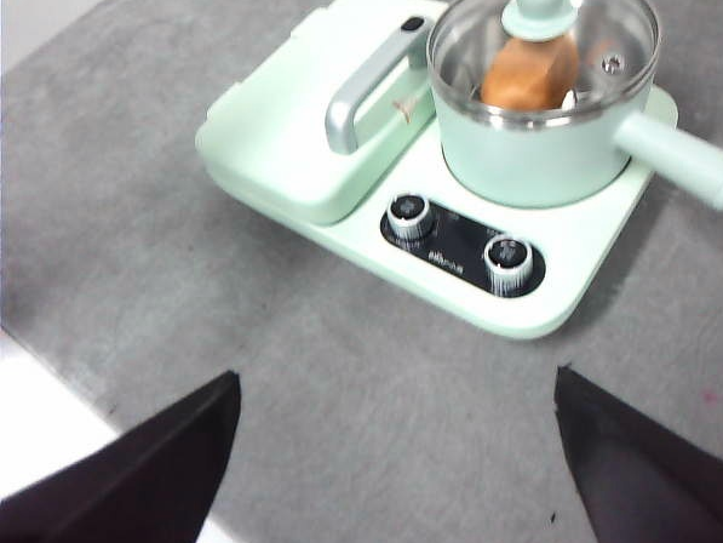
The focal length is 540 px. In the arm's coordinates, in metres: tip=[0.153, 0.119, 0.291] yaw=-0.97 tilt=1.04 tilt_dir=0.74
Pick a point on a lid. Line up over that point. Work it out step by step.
Lid: pixel (614, 27)
Where the gripper would land: below the image
Error right in the image ≈ 0.123 m
Error up in the image ≈ 0.300 m
Image right, in the arm's axes = (cos(yaw), sin(yaw)) = (cos(-0.97), sin(-0.97)) = (0.565, -0.825)
Image up, in the arm's axes = (-sin(yaw), cos(yaw)) = (0.825, 0.565)
Move = error right × image right + error up × image up = 0.123 × (0.565, -0.825) + 0.300 × (0.825, 0.565) = (0.317, 0.068) m
Target = tip + move = (0.153, 0.119) + (0.317, 0.068) = (0.470, 0.187) m
Length of the move = √(0.317² + 0.068²) = 0.324 m
Lined up before moving (within 0.02 m)? 0.324 ≥ 0.02, so no
